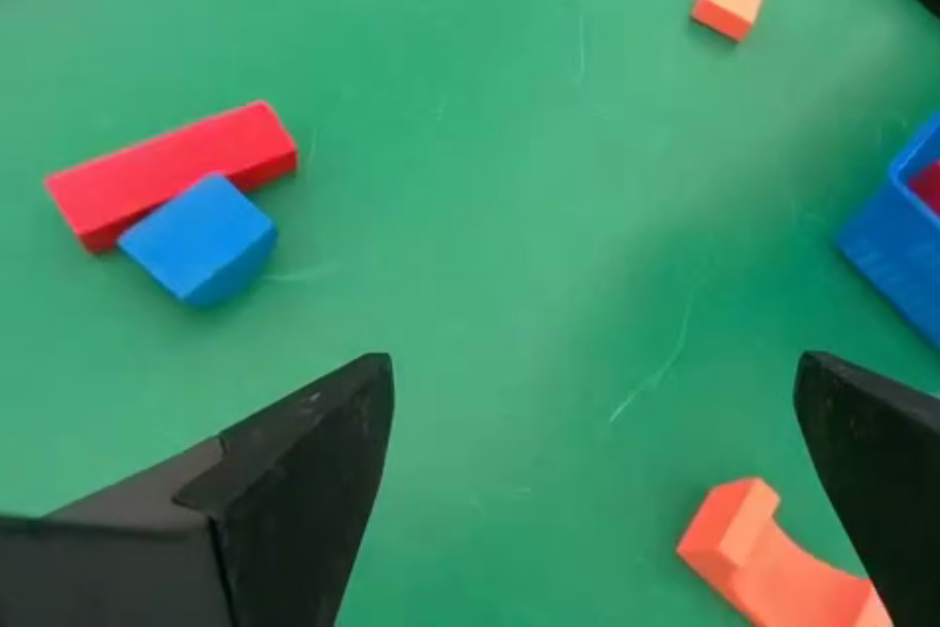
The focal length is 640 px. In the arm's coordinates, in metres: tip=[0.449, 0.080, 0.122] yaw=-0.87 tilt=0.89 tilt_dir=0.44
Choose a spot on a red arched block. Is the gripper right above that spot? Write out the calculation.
Red arched block: pixel (777, 584)
Spot straight below the gripper: (455, 501)
Gap right in the picture ≈ 0.108 m
Gap up in the picture ≈ -0.024 m
Picture right, in the arm's axes = (cos(yaw), sin(yaw)) = (cos(-0.87), sin(-0.87)) = (0.645, -0.764)
Picture up, in the arm's axes = (-sin(yaw), cos(yaw)) = (0.764, 0.645)
Move = gap right × picture right + gap up × picture up = 0.108 × (0.645, -0.764) + (-0.024) × (0.764, 0.645) = (0.051, -0.098) m
Target = tip + move = (0.449, 0.080) + (0.051, -0.098) = (0.500, -0.018) m
Length of the move = √(0.051² + (-0.098)²) = 0.110 m
Lined up (within 0.02 m)? 0.110 ≥ 0.02, so no
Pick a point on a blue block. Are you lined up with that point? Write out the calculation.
Blue block: pixel (203, 241)
Spot straight below the gripper: (455, 501)
Gap right in the picture ≈ -0.090 m
Gap up in the picture ≈ 0.069 m
Picture right, in the arm's axes = (cos(yaw), sin(yaw)) = (cos(-0.87), sin(-0.87)) = (0.645, -0.764)
Picture up, in the arm's axes = (-sin(yaw), cos(yaw)) = (0.764, 0.645)
Move = gap right × picture right + gap up × picture up = -0.090 × (0.645, -0.764) + 0.069 × (0.764, 0.645) = (-0.005, 0.113) m
Target = tip + move = (0.449, 0.080) + (-0.005, 0.113) = (0.444, 0.193) m
Length of the move = √((-0.005)² + 0.113²) = 0.113 m
Lined up (within 0.02 m)? 0.113 ≥ 0.02, so no
